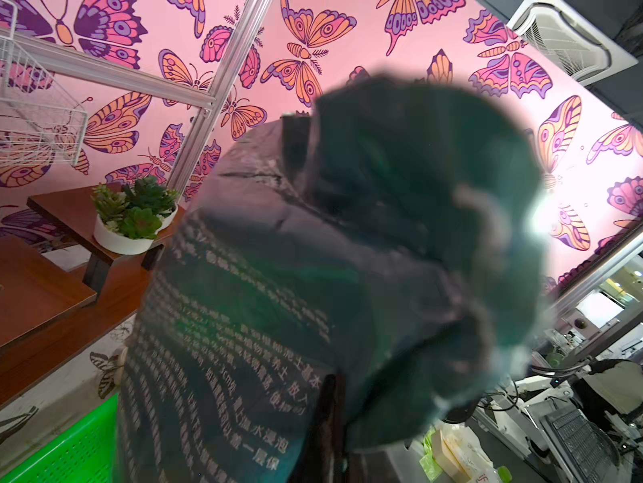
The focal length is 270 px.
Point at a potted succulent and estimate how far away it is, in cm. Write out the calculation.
Position in the image: (134, 212)
Opposite edges: (134, 184), (137, 253)
Size in pixels = √((137 - 134)² + (253 - 184)²) = 69 px
Physical size ≈ 11.2 cm
Depth = focal length × physical size / size in pixels = 270 × 11.2 / 69 = 43.8 cm
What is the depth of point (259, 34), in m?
0.686
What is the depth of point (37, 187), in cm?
53.4
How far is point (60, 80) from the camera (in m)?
0.461
